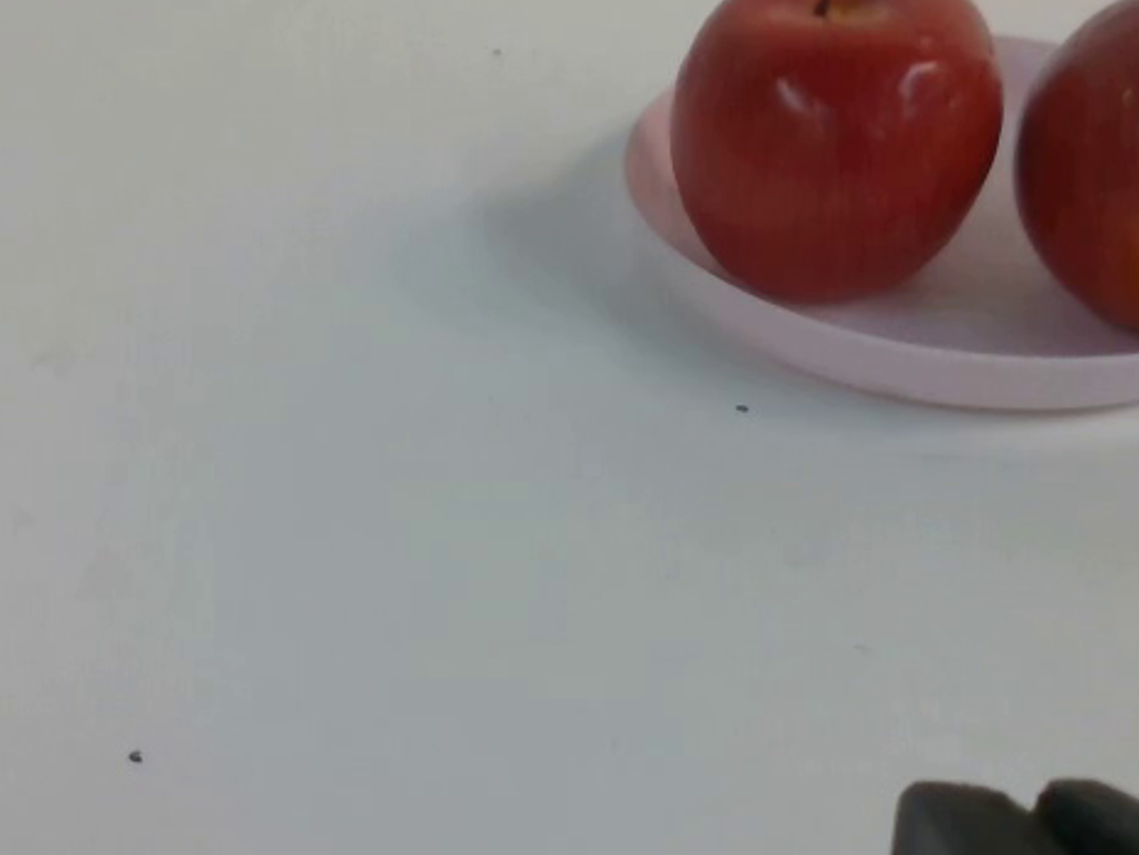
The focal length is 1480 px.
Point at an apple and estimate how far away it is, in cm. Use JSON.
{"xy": [838, 92], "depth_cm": 33.9}
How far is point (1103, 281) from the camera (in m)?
0.348
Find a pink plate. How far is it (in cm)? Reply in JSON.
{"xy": [980, 332], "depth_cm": 37.7}
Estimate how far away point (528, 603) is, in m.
0.313
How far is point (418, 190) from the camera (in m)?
0.453
